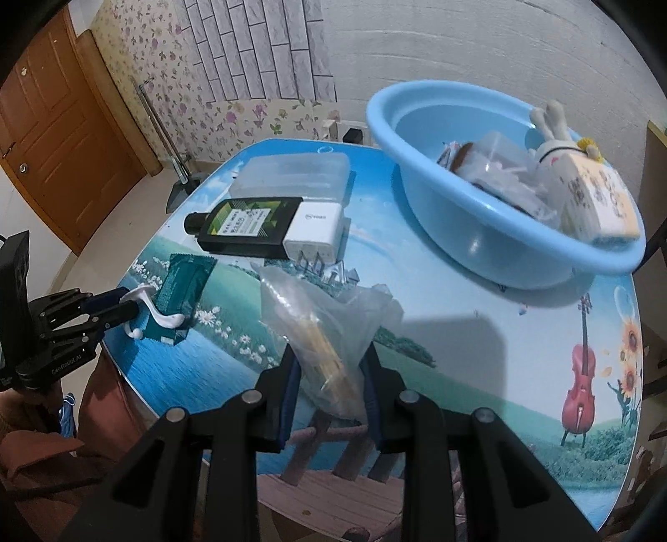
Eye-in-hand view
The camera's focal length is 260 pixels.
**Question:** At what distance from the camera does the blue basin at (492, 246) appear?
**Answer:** About 0.127 m.

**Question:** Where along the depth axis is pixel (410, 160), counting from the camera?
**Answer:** About 0.111 m.

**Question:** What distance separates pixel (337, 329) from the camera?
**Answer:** About 0.124 m.

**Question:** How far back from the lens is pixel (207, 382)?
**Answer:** About 0.158 m.

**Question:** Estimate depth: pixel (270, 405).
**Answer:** About 0.074 m.

